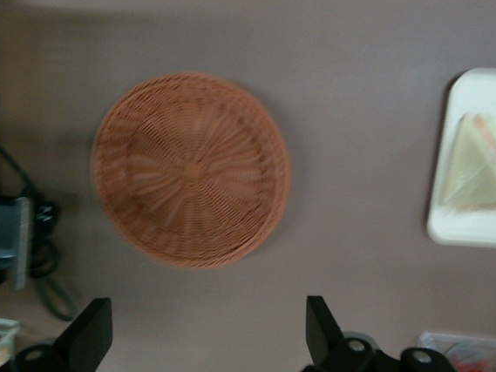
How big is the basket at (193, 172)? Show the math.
Real size: about 29.1 cm
Edges: (132, 90), (252, 250)
Size in the image = sqrt((252 - 132)^2 + (250 - 90)^2) = 200 px
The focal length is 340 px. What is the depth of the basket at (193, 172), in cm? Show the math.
Depth = focal length * real size / size in the image = 340 * 29.1 / 200 = 49.5 cm
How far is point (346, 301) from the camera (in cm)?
57.8
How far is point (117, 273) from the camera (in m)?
0.592
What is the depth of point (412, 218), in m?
0.544
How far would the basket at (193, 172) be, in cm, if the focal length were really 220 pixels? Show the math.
Depth = focal length * real size / size in the image = 220 * 29.1 / 200 = 32.0 cm
